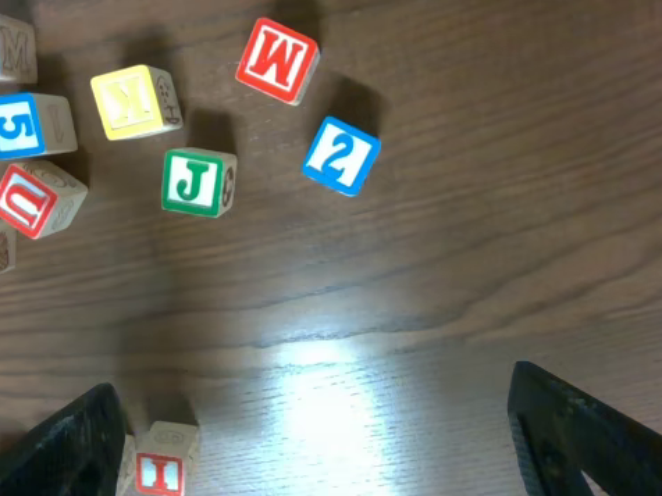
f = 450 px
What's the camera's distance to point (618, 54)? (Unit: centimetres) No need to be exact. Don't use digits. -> Twenty-three centimetres.
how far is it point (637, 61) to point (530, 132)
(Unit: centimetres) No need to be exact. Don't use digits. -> Six centimetres.
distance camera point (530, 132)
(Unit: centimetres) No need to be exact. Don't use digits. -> Twenty-four centimetres.
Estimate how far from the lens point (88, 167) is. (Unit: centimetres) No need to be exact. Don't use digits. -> Twenty-five centimetres.
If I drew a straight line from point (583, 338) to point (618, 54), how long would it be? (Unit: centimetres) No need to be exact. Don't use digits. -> Fifteen centimetres.
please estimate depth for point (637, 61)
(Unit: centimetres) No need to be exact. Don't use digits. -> Twenty-three centimetres.
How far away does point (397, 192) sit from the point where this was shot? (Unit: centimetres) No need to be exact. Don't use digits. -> Twenty-five centimetres.
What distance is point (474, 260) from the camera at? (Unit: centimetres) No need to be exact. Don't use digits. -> Twenty-six centimetres.
